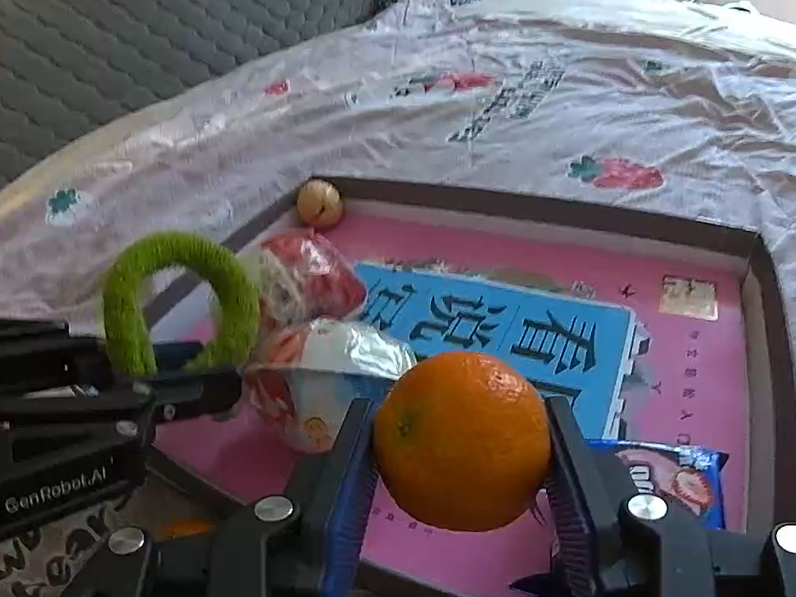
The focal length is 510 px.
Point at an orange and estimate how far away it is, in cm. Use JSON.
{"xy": [464, 439], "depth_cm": 9.2}
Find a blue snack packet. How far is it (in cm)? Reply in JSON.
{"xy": [665, 480], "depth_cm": 14.2}
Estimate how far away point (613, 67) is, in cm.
58.6
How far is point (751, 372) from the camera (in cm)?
20.3
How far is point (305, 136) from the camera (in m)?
0.46
